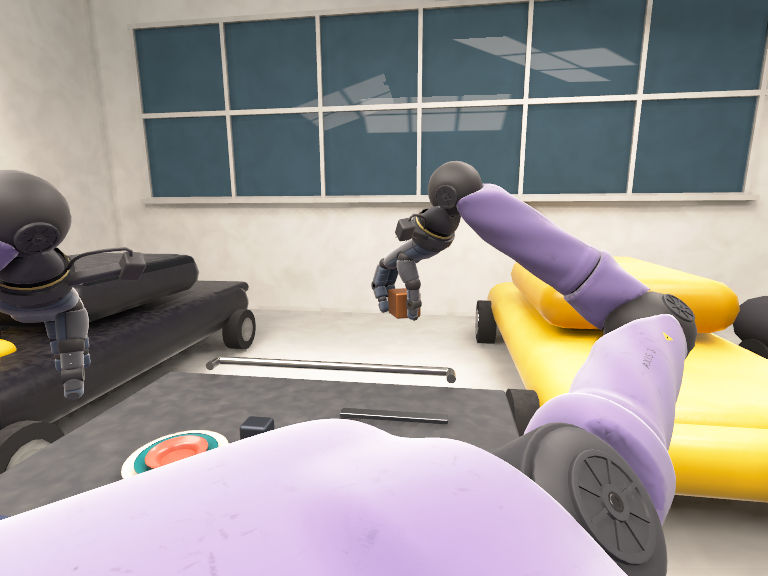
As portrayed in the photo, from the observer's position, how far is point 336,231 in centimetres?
569.5

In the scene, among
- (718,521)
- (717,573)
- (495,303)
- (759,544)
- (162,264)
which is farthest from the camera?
(495,303)

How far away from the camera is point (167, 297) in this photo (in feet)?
12.819

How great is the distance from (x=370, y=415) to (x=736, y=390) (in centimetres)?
198.7

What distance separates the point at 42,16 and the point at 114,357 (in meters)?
4.924

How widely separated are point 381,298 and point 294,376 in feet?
10.569

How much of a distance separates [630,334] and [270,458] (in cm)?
36.0

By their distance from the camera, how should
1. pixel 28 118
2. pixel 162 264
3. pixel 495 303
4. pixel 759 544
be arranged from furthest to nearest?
pixel 28 118, pixel 495 303, pixel 162 264, pixel 759 544

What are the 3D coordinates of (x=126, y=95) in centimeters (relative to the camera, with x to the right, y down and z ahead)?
(-358.7, -268.1, 573.9)

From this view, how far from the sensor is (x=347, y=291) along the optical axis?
584.1 centimetres

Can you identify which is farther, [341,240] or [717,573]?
[341,240]

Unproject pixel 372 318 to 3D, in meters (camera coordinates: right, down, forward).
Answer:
(-0.156, 0.413, 5.573)

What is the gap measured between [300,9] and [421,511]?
20.623 feet

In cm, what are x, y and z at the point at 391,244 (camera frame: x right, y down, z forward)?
(10.2, -59.4, 562.2)

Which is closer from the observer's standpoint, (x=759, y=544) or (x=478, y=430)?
(x=478, y=430)

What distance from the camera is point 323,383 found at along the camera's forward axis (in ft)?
3.907

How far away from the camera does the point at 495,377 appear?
3644 mm

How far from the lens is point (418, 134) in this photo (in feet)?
17.162

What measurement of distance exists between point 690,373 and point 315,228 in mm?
4570

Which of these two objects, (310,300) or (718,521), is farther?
(310,300)

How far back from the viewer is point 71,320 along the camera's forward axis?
0.423 metres

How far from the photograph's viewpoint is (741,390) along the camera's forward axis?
1.969 m

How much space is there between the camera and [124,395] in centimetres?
332.8
